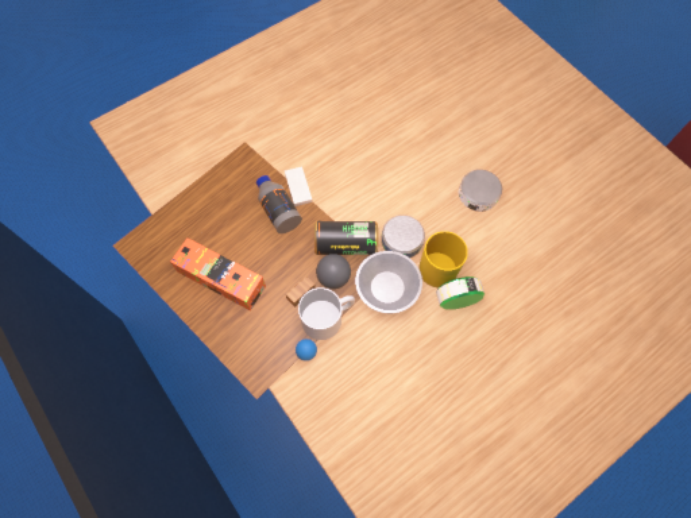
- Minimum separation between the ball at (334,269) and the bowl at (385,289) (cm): 1 cm
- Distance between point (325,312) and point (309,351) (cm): 9 cm
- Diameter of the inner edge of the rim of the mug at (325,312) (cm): 7 cm
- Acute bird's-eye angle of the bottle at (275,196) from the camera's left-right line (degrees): 60°
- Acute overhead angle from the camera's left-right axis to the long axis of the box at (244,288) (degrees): 28°
